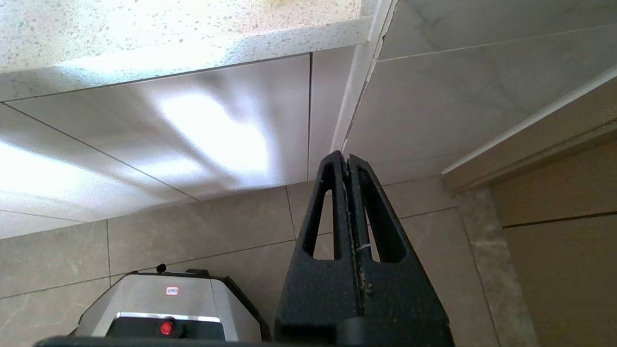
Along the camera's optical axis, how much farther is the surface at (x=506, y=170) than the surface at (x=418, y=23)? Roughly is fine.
Around 64 centimeters.
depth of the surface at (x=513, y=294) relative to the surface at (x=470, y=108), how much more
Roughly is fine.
Around 68 centimeters.
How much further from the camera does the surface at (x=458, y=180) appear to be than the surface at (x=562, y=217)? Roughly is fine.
Around 31 centimeters.
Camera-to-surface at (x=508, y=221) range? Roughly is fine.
Around 126 centimeters.
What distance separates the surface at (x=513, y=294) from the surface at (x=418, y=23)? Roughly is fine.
Around 138 centimeters.
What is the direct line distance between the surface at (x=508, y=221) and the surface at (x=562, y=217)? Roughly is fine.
Around 30 centimeters.
